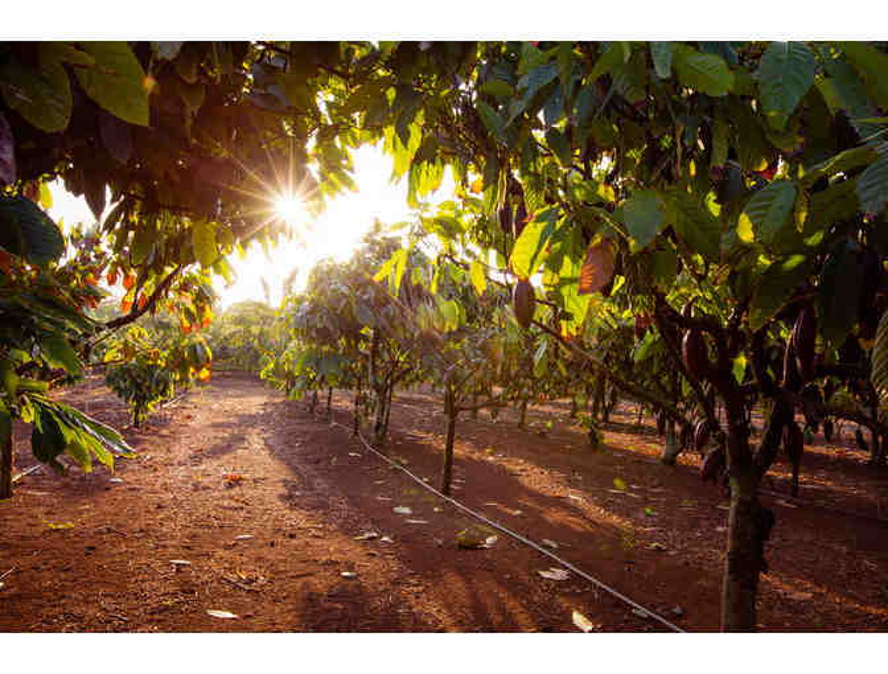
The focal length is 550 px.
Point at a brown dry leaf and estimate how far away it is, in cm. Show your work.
Position in the image: (596, 267)
Edges: (588, 294), (605, 238)
Span in the image = sqrt((605 - 588)^2 + (294 - 238)^2) = 59 px
Real span ≈ 12.8 cm
Depth = focal length * real span / span in the image = 550 * 12.8 / 59 = 119.3 cm
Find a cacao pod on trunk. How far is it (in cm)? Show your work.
Position in the image: (805, 342)
Edges: (805, 307), (805, 381)
Span in the image = 381 - 307 = 74 px
Real span ≈ 21.3 cm
Depth = focal length * real span / span in the image = 550 * 21.3 / 74 = 158.3 cm
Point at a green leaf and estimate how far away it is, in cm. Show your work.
Position in the image: (839, 291)
Edges: (834, 344), (846, 241)
Span in the image = sqrt((846 - 834)^2 + (344 - 241)^2) = 104 px
Real span ≈ 21.8 cm
Depth = focal length * real span / span in the image = 550 * 21.8 / 104 = 115.3 cm
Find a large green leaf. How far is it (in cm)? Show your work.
Position in the image: (785, 79)
Edges: (773, 126), (794, 42)
Span in the image = sqrt((794 - 773)^2 + (126 - 42)^2) = 87 px
Real span ≈ 16.9 cm
Depth = focal length * real span / span in the image = 550 * 16.9 / 87 = 106.8 cm
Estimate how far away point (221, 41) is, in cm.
128.6
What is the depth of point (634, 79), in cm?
115.8
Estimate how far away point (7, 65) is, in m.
1.051
